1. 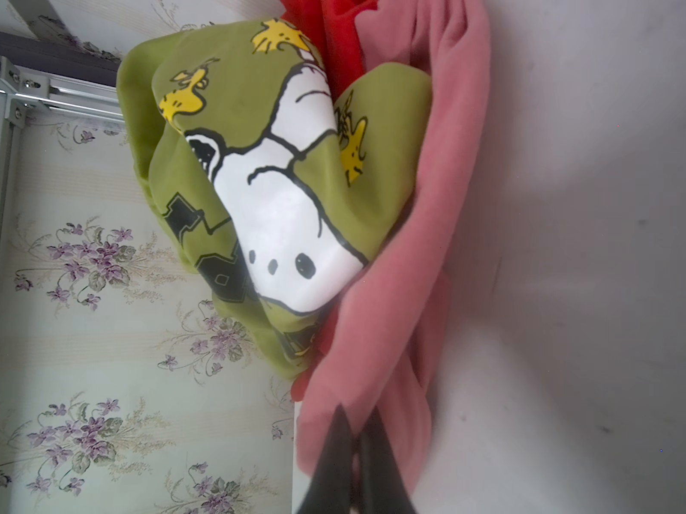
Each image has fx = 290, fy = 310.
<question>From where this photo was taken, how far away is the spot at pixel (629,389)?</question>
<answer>7.3 centimetres</answer>
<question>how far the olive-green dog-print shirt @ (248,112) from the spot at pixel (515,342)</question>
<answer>14.1 centimetres</answer>
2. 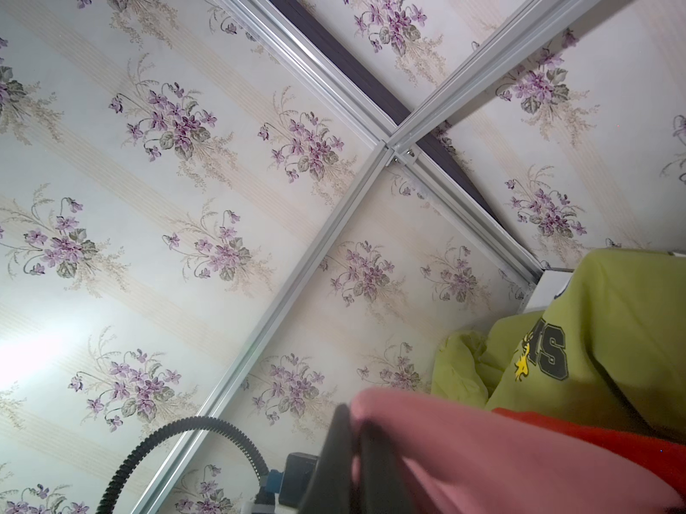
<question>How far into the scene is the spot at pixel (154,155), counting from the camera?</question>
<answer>45.3 centimetres</answer>
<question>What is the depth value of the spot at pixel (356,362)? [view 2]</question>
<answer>54.1 centimetres</answer>
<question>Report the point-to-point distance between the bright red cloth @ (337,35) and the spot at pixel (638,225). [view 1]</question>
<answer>15.8 centimetres</answer>
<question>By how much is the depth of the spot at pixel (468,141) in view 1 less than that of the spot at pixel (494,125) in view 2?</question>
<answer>34.5 centimetres</answer>
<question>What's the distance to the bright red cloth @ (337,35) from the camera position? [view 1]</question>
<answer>15.8 centimetres</answer>
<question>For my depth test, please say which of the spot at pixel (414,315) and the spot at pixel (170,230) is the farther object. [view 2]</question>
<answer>the spot at pixel (414,315)</answer>
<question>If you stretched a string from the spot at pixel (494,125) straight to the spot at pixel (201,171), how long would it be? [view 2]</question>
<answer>46.4 centimetres</answer>
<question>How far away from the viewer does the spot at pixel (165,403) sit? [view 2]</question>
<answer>46.8 centimetres</answer>
